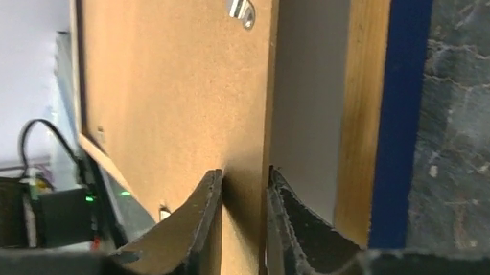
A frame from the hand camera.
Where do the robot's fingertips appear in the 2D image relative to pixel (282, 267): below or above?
above
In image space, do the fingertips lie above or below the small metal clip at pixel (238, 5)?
below
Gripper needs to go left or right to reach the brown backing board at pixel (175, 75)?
left
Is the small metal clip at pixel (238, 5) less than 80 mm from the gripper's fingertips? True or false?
true
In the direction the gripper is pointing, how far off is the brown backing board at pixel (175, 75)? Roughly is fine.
~7 cm
